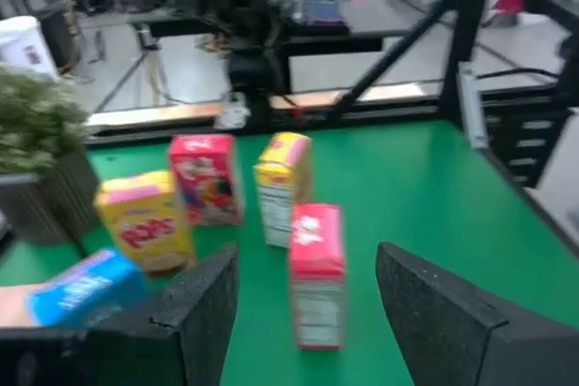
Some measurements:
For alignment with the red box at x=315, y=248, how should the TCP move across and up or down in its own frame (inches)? Right by 0.7 in, then down by 2.9 in
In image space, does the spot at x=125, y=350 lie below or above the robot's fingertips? Below
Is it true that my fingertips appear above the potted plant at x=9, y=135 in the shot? No
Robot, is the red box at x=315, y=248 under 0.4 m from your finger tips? Yes
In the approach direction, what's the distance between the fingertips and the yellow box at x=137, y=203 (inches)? Around 9.0 in
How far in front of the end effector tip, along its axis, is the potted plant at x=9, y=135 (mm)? Around 282 mm
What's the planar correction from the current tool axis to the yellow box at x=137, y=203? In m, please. Left by 0.152 m, then down by 0.070 m
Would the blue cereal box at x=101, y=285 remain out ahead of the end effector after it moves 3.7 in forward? Yes
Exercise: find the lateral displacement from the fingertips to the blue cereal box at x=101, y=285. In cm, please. Left by 14.3 cm
